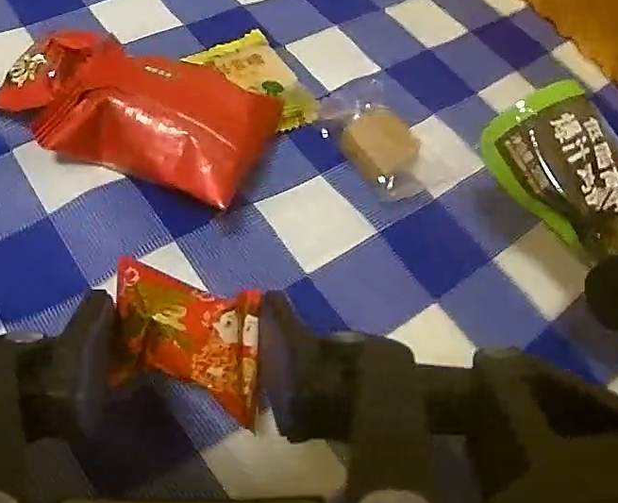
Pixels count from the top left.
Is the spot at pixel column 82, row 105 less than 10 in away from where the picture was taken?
yes
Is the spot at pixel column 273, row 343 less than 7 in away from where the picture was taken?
yes
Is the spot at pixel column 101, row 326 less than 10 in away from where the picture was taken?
yes
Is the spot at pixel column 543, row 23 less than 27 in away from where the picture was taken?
yes
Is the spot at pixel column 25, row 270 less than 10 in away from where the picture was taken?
yes
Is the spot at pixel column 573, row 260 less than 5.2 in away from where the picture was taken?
no
